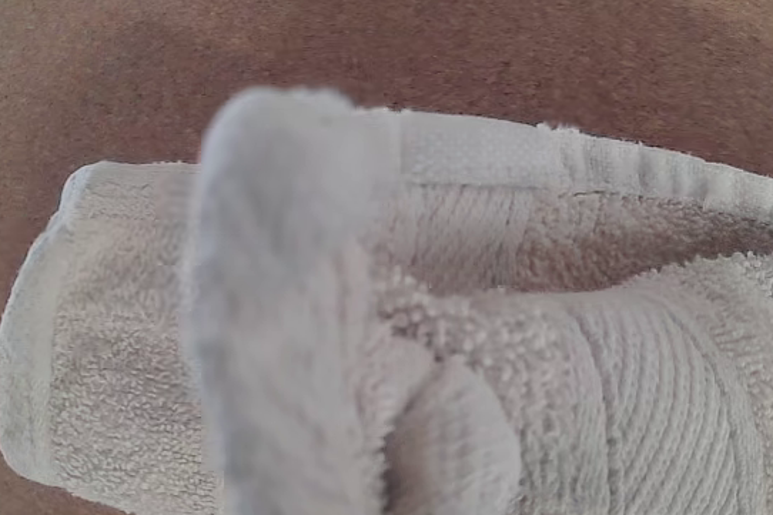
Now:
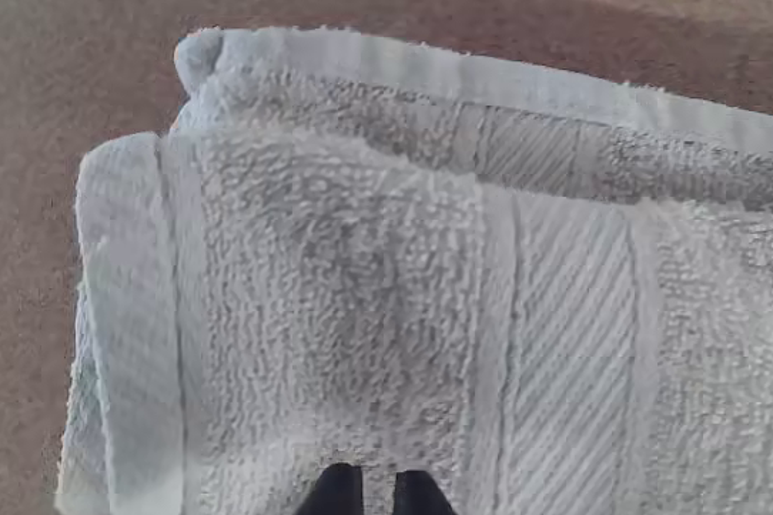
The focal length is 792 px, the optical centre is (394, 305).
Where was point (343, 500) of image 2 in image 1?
on the gripper
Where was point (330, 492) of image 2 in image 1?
on the gripper
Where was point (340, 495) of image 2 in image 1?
on the gripper
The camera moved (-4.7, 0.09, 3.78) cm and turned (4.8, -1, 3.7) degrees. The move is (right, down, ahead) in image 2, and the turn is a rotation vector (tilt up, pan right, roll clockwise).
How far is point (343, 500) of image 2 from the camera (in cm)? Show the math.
Same point in image 1: it moves with the camera, so can't triangulate
Estimated depth ≈ 8.2 cm
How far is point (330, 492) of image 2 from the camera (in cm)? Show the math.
Same point in image 1: it moves with the camera, so can't triangulate
Estimated depth ≈ 8.4 cm
